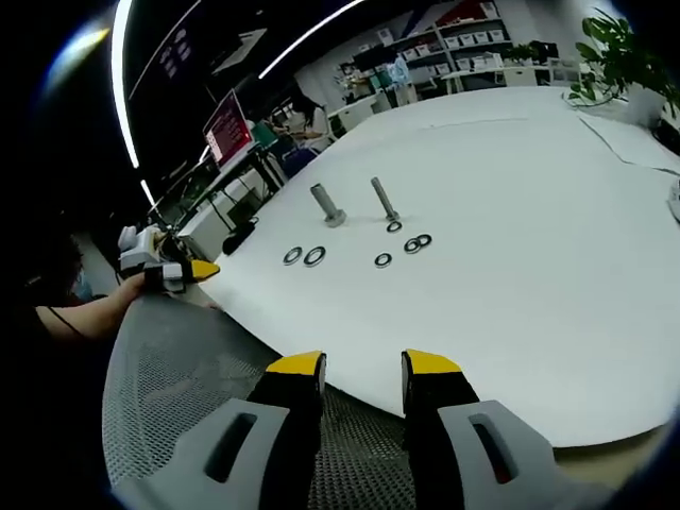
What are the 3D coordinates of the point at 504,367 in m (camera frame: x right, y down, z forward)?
(0.098, 0.073, 0.108)

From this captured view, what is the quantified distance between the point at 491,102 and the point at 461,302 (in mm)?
715

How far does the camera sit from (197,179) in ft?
12.184

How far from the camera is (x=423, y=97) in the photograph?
13.040 ft

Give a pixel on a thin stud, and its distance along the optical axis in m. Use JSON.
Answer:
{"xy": [385, 200], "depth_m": 0.266}

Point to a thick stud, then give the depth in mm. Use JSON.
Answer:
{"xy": [327, 204], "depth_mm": 324}

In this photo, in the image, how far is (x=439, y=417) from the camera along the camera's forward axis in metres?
0.050

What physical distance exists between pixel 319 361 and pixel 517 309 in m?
0.141

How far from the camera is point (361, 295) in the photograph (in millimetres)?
217

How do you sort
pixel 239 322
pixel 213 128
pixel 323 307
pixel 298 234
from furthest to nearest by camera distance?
pixel 213 128 → pixel 298 234 → pixel 239 322 → pixel 323 307

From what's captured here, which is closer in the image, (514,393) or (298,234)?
(514,393)

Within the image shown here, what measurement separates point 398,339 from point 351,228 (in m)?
0.184

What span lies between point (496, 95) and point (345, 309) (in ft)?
2.962

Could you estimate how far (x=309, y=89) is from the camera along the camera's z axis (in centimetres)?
421.3

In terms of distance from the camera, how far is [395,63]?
315.0 centimetres

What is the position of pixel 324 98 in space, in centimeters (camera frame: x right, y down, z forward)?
(-66.3, -357.1, 422.3)

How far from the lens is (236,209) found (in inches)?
85.12

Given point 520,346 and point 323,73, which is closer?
point 520,346

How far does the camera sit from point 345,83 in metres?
3.746
